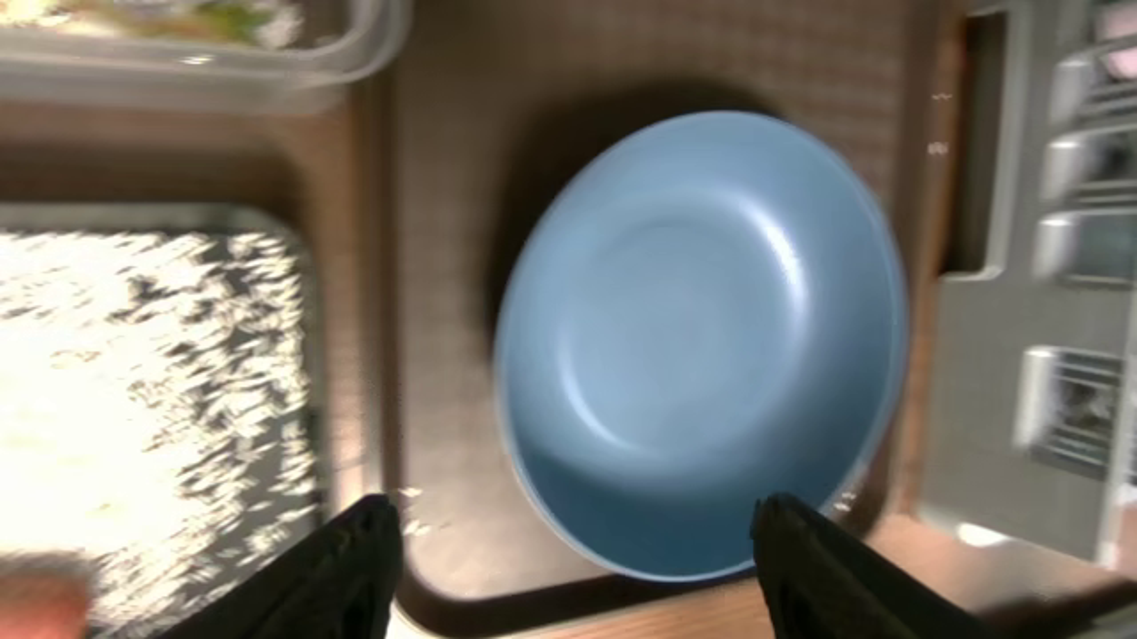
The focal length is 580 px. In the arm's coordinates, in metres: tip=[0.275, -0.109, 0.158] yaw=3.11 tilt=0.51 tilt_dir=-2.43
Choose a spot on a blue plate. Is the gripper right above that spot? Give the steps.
Blue plate: at (700, 348)
Spot straight below the gripper: (423, 355)
Gap right in the picture: about 0.138 m
Gap up in the picture: about -0.005 m
Picture right, in the arm's axes = (cos(yaw), sin(yaw)) = (cos(3.11), sin(3.11)) = (-1.000, 0.032)
Picture up, in the arm's axes = (-sin(yaw), cos(yaw)) = (-0.032, -1.000)
Move = gap right * picture right + gap up * picture up = 0.138 * (-1.000, 0.032) + (-0.005) * (-0.032, -1.000) = (-0.138, 0.009) m
Goal = tip + move = (0.275, -0.109) + (-0.138, 0.009) = (0.137, -0.100) m
Distance to move = sqrt((-0.138)^2 + 0.009^2) = 0.138 m
Lined up (within 0.02 m)? 0.138 >= 0.02, so no
